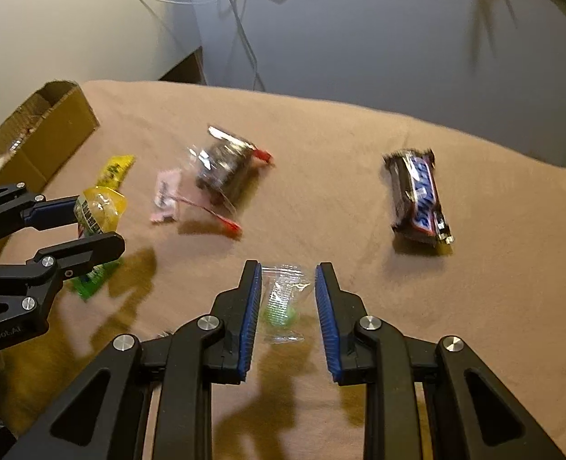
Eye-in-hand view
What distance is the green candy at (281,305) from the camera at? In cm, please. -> 12.3 cm.
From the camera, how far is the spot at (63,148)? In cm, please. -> Somewhere near 23.3 cm.
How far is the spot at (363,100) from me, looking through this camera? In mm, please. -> 610 mm.
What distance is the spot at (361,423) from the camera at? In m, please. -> The camera is 0.116 m from the spot at (361,423).
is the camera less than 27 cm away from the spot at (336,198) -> yes
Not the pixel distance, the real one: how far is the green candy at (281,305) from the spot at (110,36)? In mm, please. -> Roughly 607 mm in a straight line.
